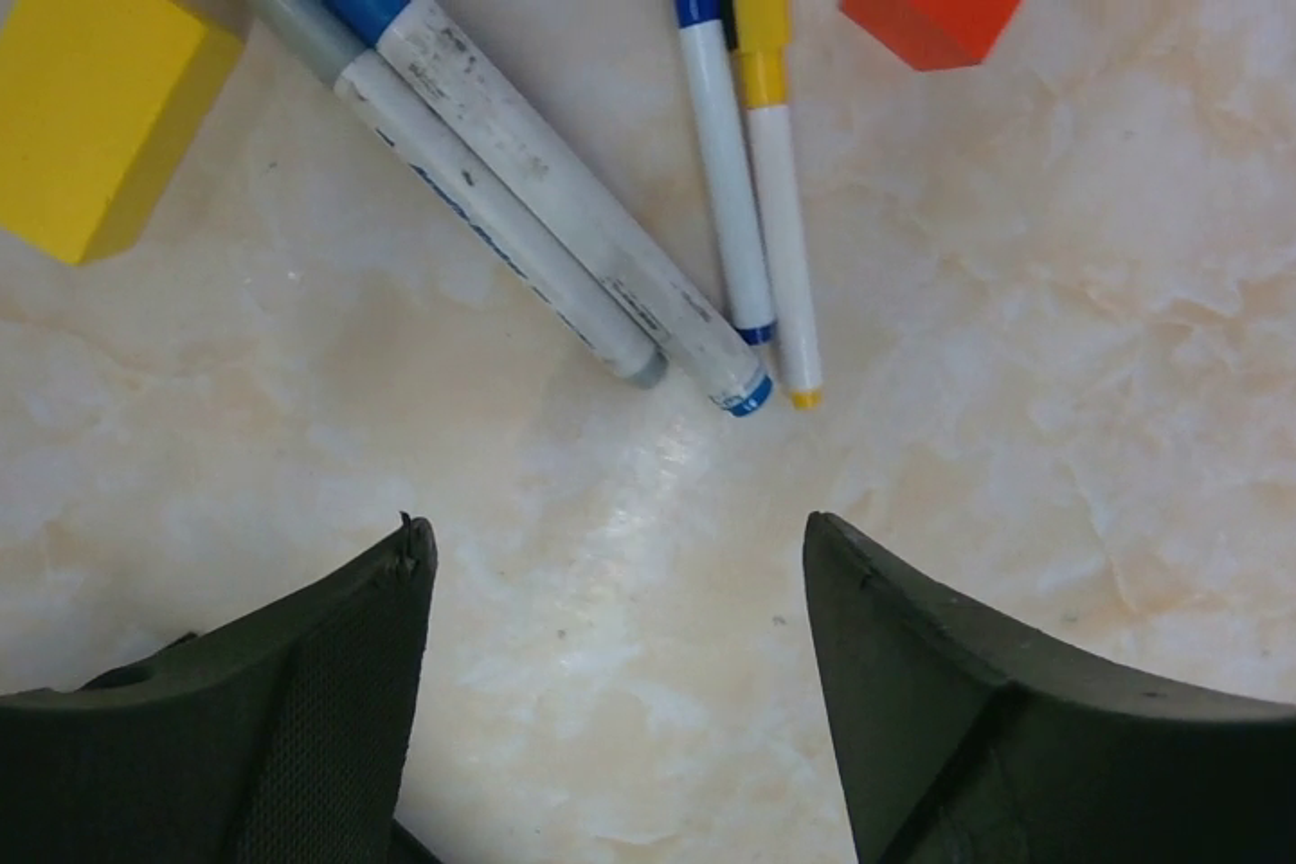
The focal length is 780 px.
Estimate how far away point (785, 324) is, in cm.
18.7
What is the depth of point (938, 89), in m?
0.182
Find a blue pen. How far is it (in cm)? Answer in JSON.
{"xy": [413, 35], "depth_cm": 14.9}
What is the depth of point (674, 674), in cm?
22.8
